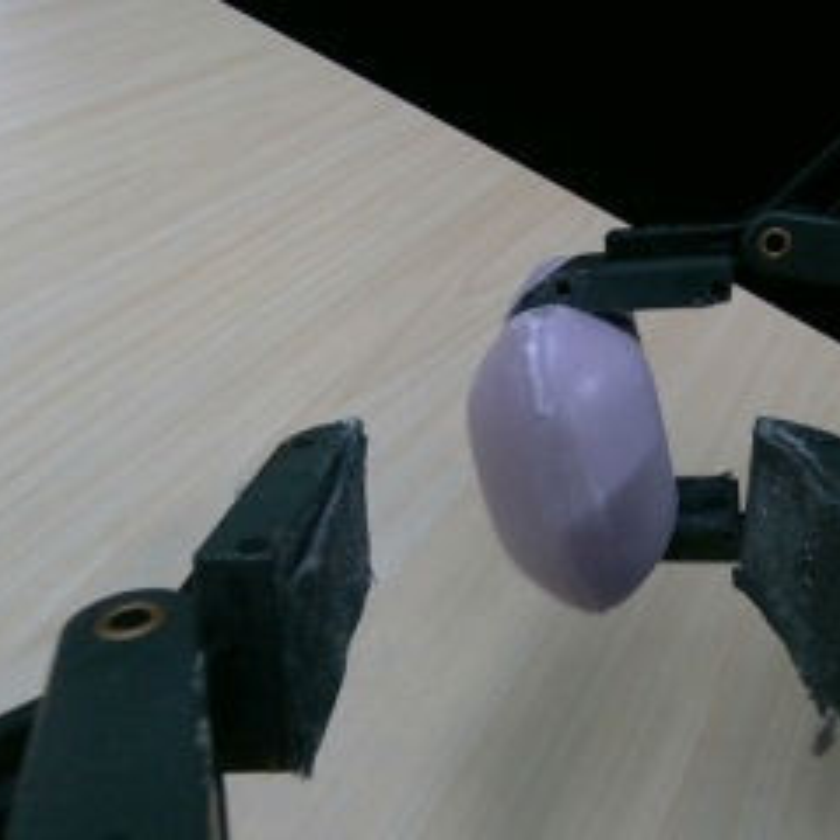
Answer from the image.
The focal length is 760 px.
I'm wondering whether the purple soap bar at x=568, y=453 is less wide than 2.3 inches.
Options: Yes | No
Yes
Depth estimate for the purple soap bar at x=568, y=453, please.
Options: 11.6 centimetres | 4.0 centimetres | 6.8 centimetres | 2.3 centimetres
11.6 centimetres
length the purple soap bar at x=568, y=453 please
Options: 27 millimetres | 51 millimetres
51 millimetres
